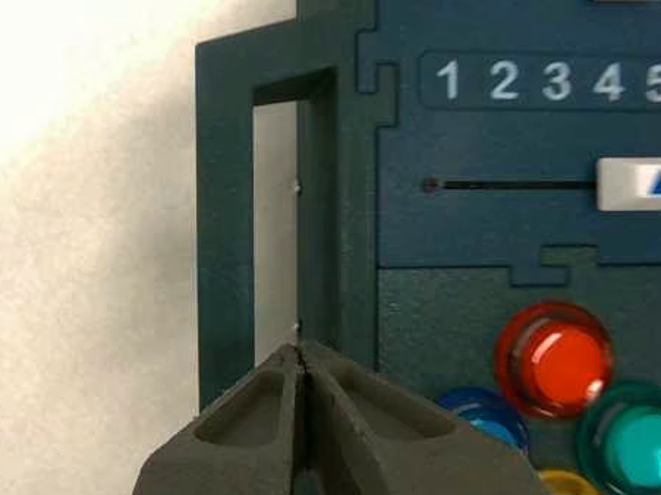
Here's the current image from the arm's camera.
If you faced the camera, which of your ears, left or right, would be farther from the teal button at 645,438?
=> right
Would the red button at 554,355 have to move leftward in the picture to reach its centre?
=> yes
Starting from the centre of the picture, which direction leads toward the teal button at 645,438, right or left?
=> right
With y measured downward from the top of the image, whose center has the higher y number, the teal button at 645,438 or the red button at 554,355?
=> the teal button
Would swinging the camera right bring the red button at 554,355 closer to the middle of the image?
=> yes
